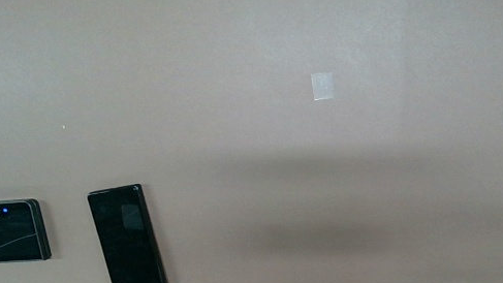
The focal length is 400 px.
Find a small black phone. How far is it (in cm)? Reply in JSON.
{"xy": [14, 231], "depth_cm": 52.6}
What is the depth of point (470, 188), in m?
0.478
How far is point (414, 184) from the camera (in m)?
0.482
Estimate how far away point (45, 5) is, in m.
0.465
